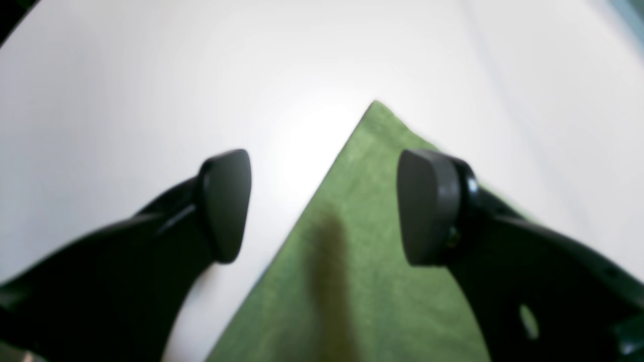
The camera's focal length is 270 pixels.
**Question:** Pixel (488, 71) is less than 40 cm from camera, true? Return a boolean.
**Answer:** true

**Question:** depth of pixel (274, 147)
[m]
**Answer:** Its depth is about 0.196 m.

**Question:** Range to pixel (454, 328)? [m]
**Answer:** The camera is 0.195 m from pixel (454, 328).

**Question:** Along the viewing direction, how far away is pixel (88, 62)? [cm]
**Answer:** The camera is 18.0 cm from pixel (88, 62).

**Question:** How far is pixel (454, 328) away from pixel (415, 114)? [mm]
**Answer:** 166 mm or so.

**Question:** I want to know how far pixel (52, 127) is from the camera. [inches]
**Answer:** 6.6 in from the camera.

